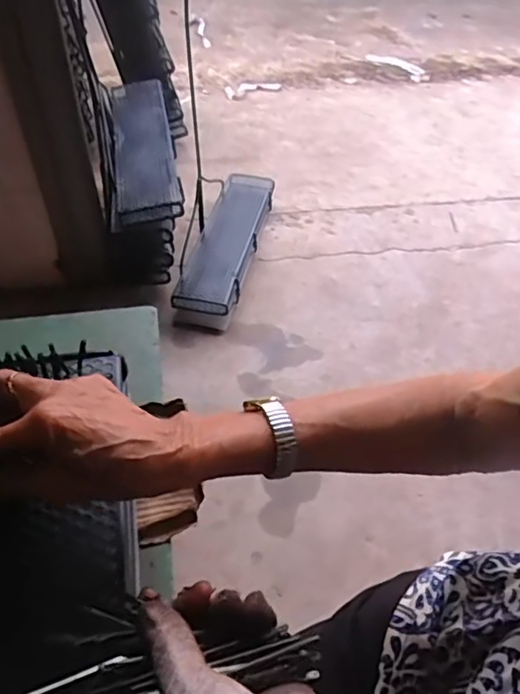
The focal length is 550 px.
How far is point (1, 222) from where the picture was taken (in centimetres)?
137.8

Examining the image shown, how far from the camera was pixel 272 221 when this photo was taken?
5.850 feet

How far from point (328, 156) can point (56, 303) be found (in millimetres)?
1255

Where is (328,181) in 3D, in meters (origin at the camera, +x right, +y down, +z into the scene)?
(0.253, -0.609, 2.035)

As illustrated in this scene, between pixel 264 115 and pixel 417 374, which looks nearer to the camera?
pixel 417 374

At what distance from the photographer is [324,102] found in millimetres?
2606

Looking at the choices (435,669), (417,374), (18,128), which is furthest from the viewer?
(417,374)

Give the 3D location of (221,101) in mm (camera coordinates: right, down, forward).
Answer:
(-177, -1115, 2508)

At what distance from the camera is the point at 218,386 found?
4.613 ft

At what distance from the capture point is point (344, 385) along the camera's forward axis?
4.303ft

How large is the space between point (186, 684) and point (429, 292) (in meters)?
1.456

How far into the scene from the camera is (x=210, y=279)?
1539 mm

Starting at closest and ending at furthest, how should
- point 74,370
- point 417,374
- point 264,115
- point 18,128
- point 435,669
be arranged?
point 435,669
point 74,370
point 18,128
point 417,374
point 264,115

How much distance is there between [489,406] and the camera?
1.158 ft

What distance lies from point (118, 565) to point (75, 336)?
0.303m

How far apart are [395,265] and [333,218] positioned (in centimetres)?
29.0

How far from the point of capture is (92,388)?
1.173 feet

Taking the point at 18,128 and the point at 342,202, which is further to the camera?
the point at 342,202

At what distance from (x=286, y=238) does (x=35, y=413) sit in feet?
4.887

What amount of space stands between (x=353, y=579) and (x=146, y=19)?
1.816m

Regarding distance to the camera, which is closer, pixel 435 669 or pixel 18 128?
pixel 435 669

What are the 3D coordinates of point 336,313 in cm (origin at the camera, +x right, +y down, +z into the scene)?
(21.0, -9.2, 151.1)

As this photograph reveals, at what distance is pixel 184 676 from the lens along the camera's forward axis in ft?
0.894
